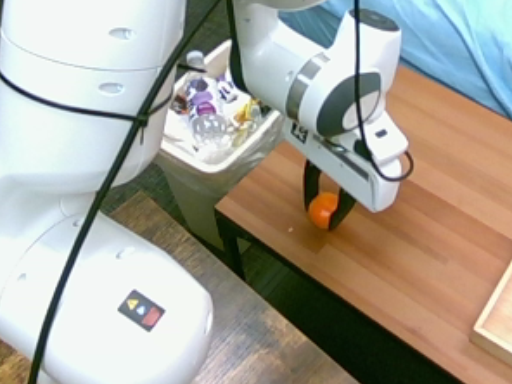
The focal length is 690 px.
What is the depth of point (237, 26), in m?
0.794
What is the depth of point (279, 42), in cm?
83.2
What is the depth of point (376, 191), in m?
0.919
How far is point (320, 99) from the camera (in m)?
0.795
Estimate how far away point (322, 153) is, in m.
0.987
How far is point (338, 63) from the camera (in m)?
0.809
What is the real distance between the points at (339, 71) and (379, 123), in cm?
15.2
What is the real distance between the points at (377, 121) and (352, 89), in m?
0.142
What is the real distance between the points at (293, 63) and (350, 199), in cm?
26.5
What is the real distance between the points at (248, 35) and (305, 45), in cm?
7.6
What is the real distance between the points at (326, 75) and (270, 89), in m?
0.074
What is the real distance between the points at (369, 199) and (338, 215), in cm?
8.7
